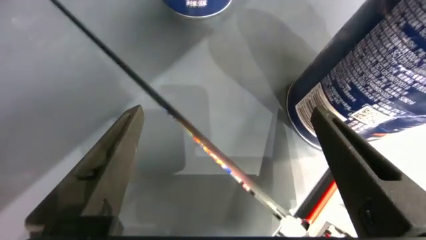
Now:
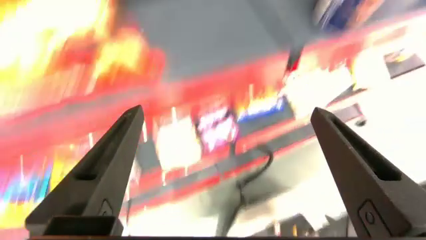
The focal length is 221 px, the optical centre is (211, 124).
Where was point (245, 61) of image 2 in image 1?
out of view
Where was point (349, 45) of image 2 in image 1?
hidden
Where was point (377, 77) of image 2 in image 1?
hidden
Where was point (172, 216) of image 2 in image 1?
out of view
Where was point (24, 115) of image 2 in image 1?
out of view
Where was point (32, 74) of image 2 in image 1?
out of view
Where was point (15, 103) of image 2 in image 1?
out of view
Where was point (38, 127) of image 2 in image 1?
out of view
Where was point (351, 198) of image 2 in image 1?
on the gripper
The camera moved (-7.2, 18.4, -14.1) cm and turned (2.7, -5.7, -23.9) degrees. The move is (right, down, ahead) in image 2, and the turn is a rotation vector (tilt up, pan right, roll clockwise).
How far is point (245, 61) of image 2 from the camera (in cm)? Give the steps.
Match in image 1: out of view, so can't triangulate
Estimated depth ≈ 26.1 cm
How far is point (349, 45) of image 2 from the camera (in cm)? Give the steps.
Match in image 1: hidden, so can't triangulate
Estimated depth ≈ 29.8 cm
